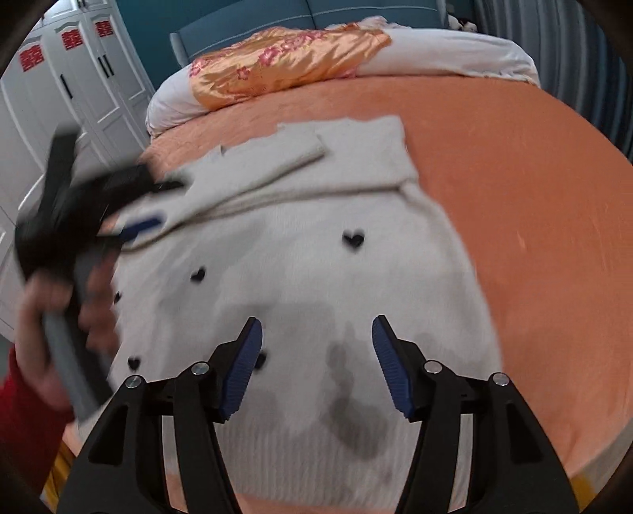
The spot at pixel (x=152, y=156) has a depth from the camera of 64 cm.
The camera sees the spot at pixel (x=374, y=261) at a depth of 20 cm.
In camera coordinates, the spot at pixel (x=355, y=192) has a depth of 25 cm.
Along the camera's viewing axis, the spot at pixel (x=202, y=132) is 62 cm out.
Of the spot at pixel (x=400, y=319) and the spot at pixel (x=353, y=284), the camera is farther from the spot at pixel (x=353, y=284).
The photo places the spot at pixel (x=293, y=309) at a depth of 19 cm.
